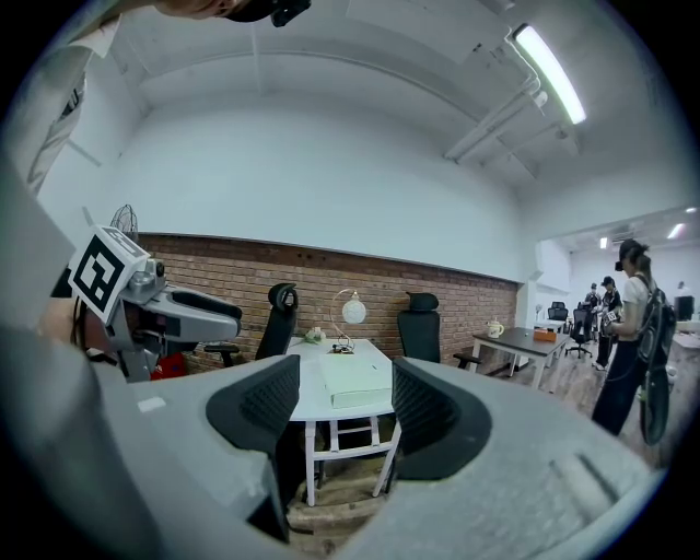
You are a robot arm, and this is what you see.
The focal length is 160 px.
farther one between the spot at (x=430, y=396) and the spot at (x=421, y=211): the spot at (x=421, y=211)
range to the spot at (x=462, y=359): 109.0 centimetres
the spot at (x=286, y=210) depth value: 109.3 centimetres
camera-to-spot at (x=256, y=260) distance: 115.7 centimetres
